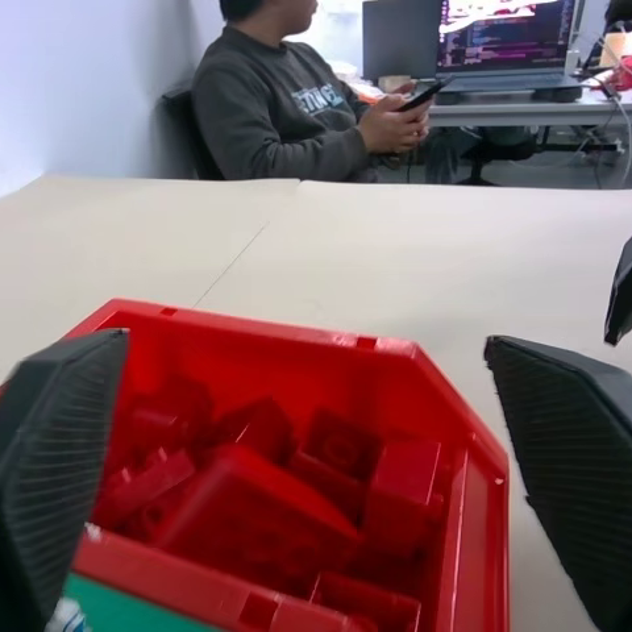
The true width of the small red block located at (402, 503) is 2.6 cm.
